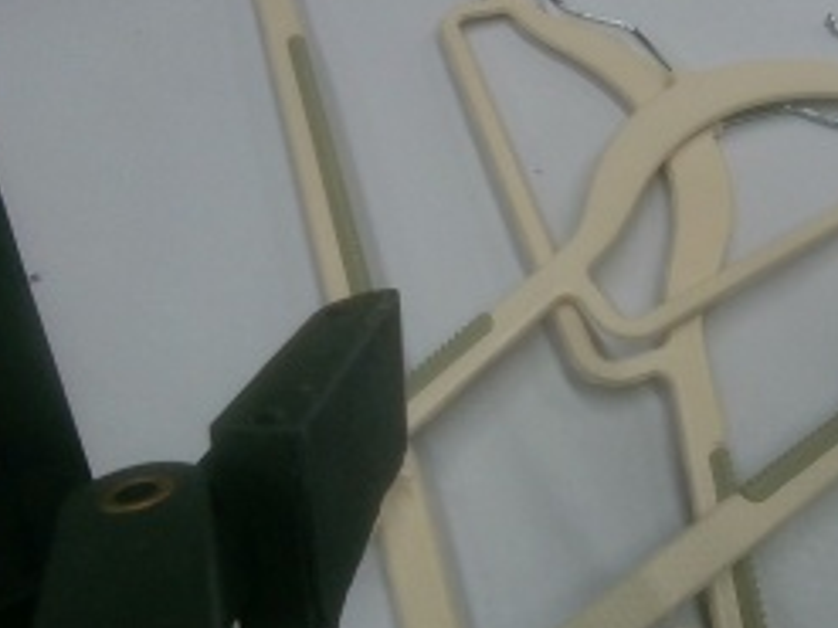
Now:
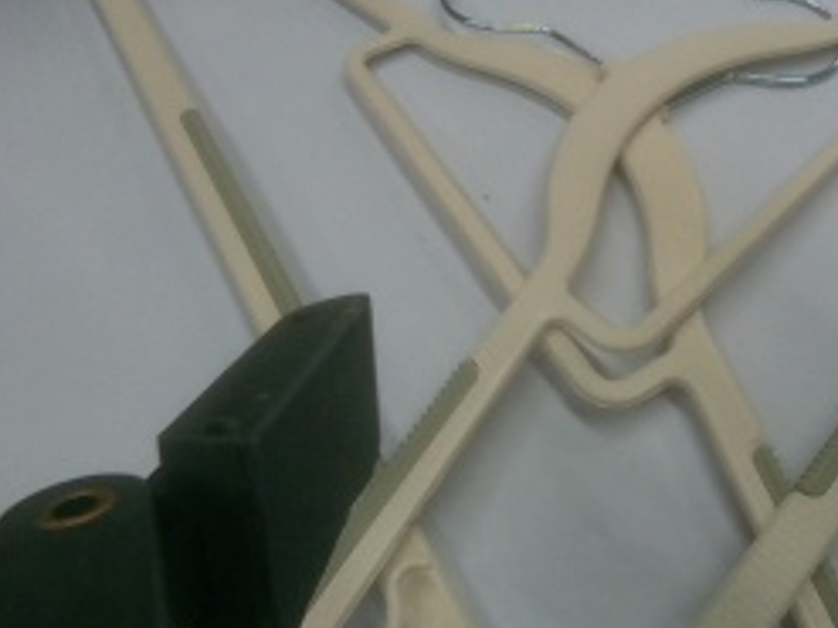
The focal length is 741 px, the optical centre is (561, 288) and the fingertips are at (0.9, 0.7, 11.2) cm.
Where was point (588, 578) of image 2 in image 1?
[544, 522]
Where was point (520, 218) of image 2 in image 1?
[564, 197]
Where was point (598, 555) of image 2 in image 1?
[557, 505]
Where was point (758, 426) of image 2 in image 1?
[723, 430]
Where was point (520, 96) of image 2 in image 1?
[592, 85]
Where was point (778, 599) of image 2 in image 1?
[697, 578]
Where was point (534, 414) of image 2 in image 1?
[533, 374]
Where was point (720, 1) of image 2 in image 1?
[803, 32]
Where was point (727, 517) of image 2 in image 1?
[675, 501]
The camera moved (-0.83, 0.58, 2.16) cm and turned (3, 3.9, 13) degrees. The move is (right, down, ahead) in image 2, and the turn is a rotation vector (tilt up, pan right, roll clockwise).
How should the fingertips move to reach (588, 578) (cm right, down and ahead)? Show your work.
Match in image 1: (544, 522)
Lens distortion: small
With the camera's turn undone = (544, 522) rotated by (-3, -3.9, -13) degrees = (552, 569)
Parallax in x = 552 − 588 = -36 px
Pixels from centre = 552 − 561 = -9 px
Depth = (focal length × move right − pixels from centre × move ahead) ÷ parallax = (741 × (-0.83) − (-9) × 2.16) ÷ (-36) = (-615.03 − (-19.44)) ÷ (-36) = -595.59 ÷ (-36) = 16.5 cm
Right of the camera = (x − centre x) × depth ÷ focal length = (588 − 561) × 16.5 ÷ 741 = 0.6 cm
Down from the camera = (y − centre y) × depth ÷ focal length = (578 − 288) × 16.5 ÷ 741 = 6.5 cm
From the fingertips = (right, down, depth) − fingertips = (0.6, 6.5, 16.5) − (0.9, 0.7, 11.2) = (-0.3, 5.8, 5.3) cm
Would the fingertips close on that exact spot? no
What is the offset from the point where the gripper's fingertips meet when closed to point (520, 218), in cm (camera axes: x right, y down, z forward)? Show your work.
Match in image 1: (564, 197)
Lens distortion: small
With the camera's turn undone = (564, 197) rotated by (-3, -3.9, -13) degrees = (498, 243)
Parallax in y = 243 − 218 = 25 px
Pixels from centre = 243 − 288 = -45 px
Depth = (focal length × move down − pixels from centre × move ahead) ÷ parallax = (741 × 0.58 − (-45) × 2.16) ÷ 25 = (429.78 − (-97.2)) ÷ 25 = 526.98 ÷ 25 = 21.1 cm
Right of the camera = (x − centre x) × depth ÷ focal length = (520 − 561) × 21.1 ÷ 741 = -1.2 cm
Down from the camera = (y − centre y) × depth ÷ focal length = (218 − 288) × 21.1 ÷ 741 = -2.0 cm
From the fingertips = (right, down, depth) − fingertips = (-1.2, -2.0, 21.1) − (0.9, 0.7, 11.2) = (-2.1, -2.7, 9.9) cm
Would the fingertips close on that exact spot? no
